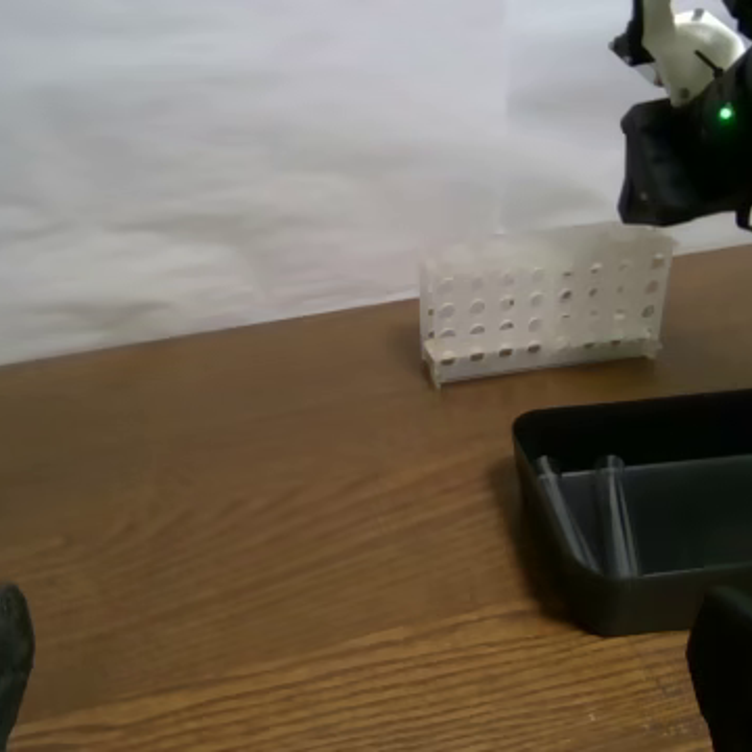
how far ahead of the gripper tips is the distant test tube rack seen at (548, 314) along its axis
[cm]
Looks like 39.7 centimetres.

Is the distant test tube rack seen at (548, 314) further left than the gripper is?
No

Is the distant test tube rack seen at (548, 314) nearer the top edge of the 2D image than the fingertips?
Yes.

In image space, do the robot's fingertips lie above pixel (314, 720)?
Yes.

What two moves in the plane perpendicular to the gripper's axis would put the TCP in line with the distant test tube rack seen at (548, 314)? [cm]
Move 12.9 centimetres to the right and 10.3 centimetres down.

